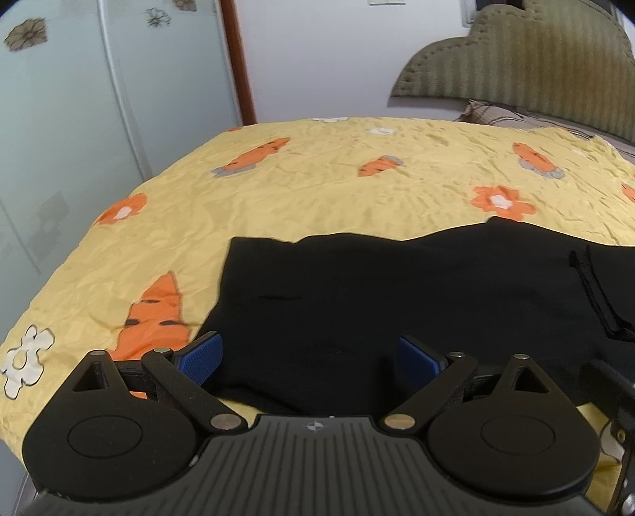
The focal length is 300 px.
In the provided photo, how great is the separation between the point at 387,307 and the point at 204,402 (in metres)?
0.174

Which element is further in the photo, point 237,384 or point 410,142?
point 410,142

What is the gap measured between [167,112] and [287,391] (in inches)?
44.67

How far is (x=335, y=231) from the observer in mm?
329

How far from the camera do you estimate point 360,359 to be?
19.2 centimetres

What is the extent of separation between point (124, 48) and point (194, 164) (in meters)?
0.615

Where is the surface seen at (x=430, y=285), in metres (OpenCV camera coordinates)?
(0.094, 0.013, 0.228)

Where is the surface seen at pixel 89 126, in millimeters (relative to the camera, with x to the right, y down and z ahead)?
(-644, -410, 596)

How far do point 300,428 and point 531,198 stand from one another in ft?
1.487

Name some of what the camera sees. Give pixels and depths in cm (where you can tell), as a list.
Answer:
- drawstring (587, 278)
- olive padded headboard (536, 56)
- yellow bedspread (318, 187): 41.8 cm
- pillow (488, 113): 98.2 cm

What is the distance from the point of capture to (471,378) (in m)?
0.083

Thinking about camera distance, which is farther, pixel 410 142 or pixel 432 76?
pixel 432 76

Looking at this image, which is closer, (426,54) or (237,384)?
(237,384)

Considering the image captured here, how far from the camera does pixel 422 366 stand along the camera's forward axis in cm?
10.9

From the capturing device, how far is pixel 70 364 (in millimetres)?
199

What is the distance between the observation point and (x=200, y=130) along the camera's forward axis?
114.3 centimetres

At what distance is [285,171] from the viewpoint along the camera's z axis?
48.2 centimetres

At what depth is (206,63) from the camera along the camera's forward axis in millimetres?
1080
